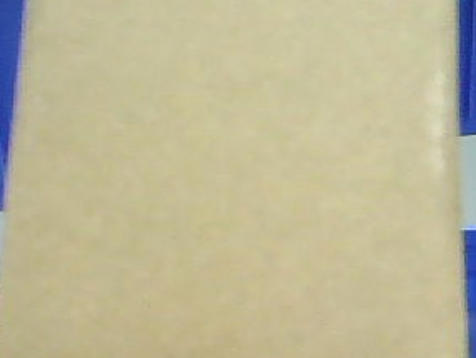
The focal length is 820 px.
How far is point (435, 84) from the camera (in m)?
0.079
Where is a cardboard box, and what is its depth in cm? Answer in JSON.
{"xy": [227, 223], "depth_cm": 7.9}
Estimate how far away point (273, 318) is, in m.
0.078
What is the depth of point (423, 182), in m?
0.078
